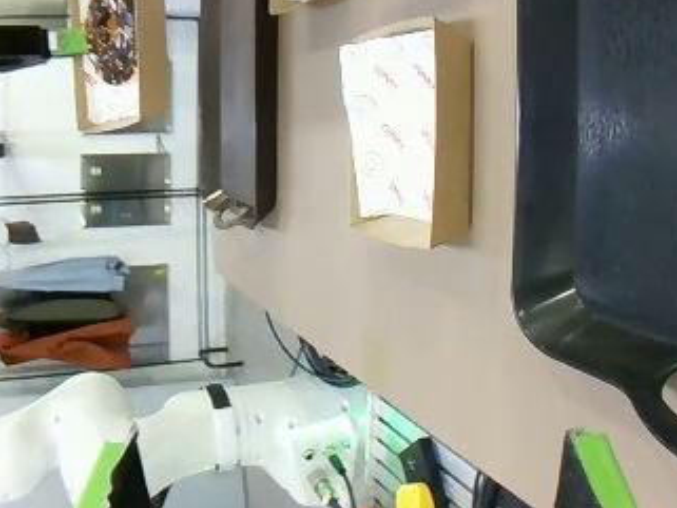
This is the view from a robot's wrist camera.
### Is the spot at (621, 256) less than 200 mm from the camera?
No

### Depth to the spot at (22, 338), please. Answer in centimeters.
390.0 cm

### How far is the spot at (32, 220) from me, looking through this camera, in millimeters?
3874 mm

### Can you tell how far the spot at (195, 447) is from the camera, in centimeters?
96.4 cm

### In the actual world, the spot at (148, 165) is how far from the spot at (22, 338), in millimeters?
1172 mm

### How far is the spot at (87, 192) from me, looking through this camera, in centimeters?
395.3 cm

